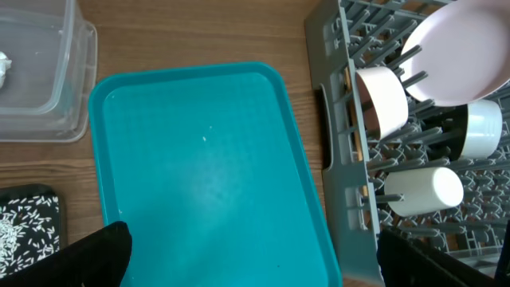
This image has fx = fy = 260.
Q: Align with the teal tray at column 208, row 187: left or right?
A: left
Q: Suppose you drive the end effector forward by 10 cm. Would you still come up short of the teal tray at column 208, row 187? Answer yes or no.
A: yes
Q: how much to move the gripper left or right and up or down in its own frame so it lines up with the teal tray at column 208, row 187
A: left 7.0 cm / down 15.6 cm
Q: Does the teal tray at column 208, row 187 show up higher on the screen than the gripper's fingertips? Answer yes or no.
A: yes
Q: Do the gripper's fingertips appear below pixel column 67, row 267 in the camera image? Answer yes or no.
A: no
